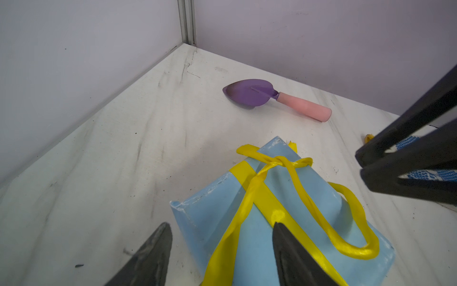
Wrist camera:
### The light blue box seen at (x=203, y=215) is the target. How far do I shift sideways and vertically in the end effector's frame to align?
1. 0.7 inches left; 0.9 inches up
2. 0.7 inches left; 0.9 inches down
2

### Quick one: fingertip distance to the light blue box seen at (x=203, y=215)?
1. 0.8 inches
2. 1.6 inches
2

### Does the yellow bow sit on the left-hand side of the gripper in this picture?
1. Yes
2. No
2

